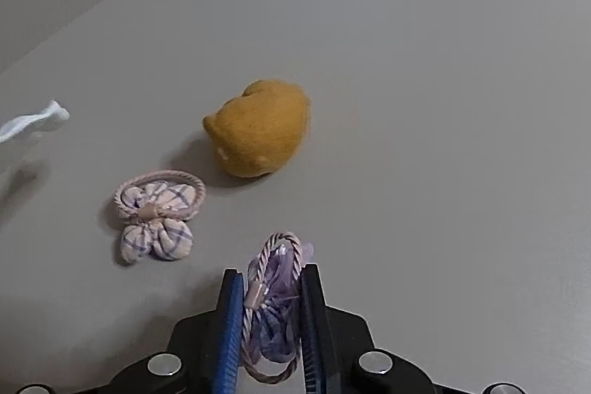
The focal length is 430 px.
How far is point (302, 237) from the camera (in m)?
0.168
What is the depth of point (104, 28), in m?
0.274
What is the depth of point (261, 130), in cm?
16.5
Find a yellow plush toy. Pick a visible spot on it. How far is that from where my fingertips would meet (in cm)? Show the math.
Where the fingertips would meet: at (274, 293), depth ≈ 12.9 cm
Yellow plush toy: at (256, 129), depth ≈ 16.5 cm
Forward = object depth - fingertip depth = 16.5 - 12.9 = 3.6 cm
Right of the fingertips ≈ -0.7 cm
Down from the fingertips ≈ -5.4 cm
Distance = √(forward² + right² + down²) = √(3.6² + (-0.7)² + (-5.4)²) = 6.5 cm
